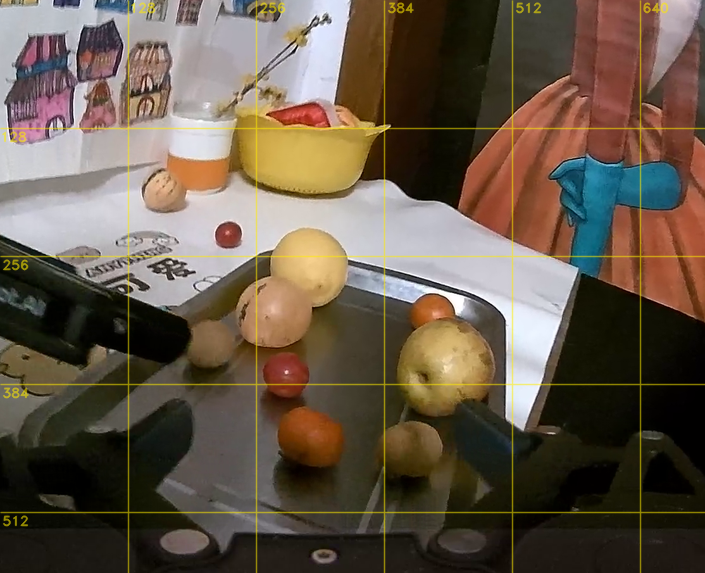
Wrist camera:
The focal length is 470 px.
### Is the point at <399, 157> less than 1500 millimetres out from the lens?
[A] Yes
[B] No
[A] Yes

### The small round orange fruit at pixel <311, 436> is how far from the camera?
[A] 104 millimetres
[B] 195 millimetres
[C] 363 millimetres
[B] 195 millimetres

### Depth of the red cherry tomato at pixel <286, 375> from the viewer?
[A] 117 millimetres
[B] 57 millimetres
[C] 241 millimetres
[C] 241 millimetres

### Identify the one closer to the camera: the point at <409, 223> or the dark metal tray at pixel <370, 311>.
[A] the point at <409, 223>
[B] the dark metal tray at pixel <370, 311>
[B] the dark metal tray at pixel <370, 311>

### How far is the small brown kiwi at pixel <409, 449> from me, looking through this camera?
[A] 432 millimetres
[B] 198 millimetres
[B] 198 millimetres

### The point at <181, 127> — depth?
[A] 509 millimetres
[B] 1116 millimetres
[A] 509 millimetres

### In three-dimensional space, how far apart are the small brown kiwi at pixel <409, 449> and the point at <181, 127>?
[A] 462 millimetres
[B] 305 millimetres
[A] 462 millimetres

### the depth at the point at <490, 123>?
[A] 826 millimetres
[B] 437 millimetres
[A] 826 millimetres

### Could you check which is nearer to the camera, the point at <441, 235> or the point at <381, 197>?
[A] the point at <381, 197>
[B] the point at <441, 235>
[B] the point at <441, 235>

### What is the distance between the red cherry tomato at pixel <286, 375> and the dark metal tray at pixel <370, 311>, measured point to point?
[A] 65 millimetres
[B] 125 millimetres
[B] 125 millimetres

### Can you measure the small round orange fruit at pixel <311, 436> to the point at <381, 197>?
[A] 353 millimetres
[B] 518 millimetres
[B] 518 millimetres

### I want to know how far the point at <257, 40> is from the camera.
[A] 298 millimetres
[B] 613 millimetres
[B] 613 millimetres

